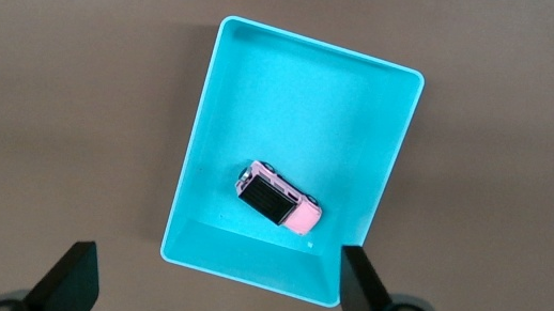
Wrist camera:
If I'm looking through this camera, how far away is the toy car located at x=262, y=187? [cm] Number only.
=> 54.6
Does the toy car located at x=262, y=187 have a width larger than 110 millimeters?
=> No
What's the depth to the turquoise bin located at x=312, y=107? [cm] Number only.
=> 57.0
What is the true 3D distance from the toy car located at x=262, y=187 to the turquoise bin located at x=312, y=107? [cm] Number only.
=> 12.9
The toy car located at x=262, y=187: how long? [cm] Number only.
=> 12.3
